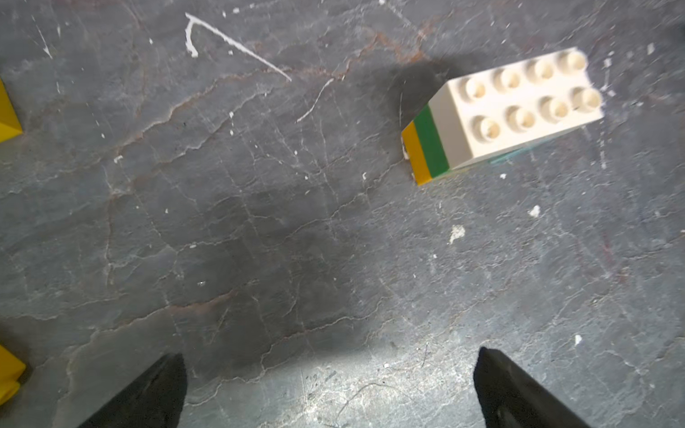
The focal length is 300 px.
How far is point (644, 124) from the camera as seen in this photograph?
0.205 metres

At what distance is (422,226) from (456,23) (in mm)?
124

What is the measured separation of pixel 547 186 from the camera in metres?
0.190

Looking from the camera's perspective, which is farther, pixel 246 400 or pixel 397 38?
pixel 397 38

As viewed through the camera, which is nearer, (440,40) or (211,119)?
(211,119)

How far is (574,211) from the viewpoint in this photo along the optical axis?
19.1 centimetres

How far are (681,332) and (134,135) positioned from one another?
0.335m

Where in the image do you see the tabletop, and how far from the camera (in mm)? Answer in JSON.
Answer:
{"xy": [273, 223], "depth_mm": 164}

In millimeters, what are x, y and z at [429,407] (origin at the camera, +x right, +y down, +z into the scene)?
(46, 96, 167)

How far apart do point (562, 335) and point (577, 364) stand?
0.67 inches

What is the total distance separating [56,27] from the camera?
0.513ft

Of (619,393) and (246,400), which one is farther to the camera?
(619,393)

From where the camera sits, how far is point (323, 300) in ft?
0.538

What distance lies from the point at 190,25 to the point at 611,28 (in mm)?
275

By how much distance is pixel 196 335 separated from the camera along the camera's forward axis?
15.3 cm

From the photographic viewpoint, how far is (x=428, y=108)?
141mm

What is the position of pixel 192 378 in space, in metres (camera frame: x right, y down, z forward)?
(-0.075, 0.076, 0.151)

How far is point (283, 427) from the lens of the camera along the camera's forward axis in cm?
15.5
